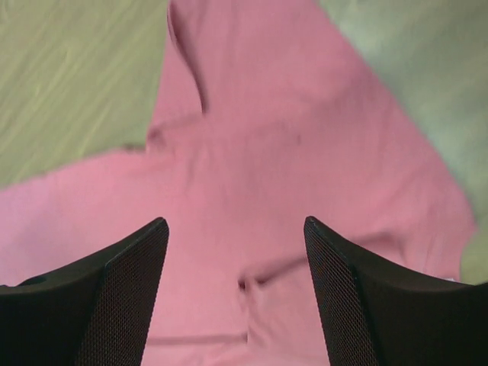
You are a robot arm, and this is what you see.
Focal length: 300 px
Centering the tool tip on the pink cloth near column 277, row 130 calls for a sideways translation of 3.7 centimetres right.
